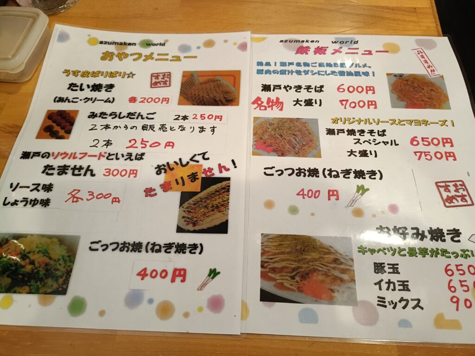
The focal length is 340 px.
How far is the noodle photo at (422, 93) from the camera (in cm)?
33.5
